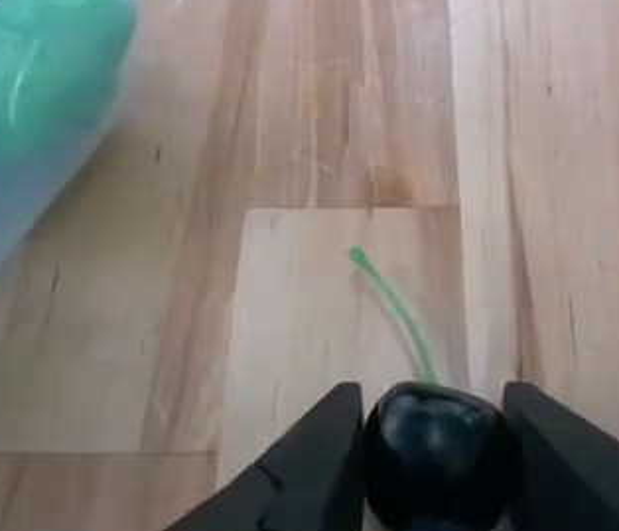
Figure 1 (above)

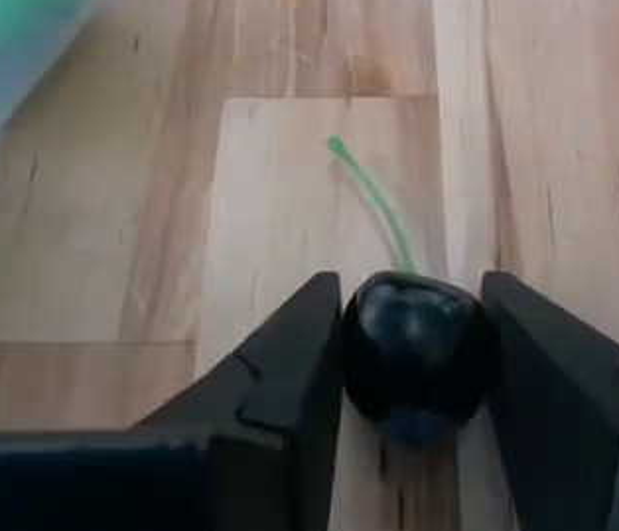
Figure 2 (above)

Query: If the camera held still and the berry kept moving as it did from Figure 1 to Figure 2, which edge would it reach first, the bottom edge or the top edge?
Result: the top edge
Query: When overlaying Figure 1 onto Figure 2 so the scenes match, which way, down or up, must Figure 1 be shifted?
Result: up
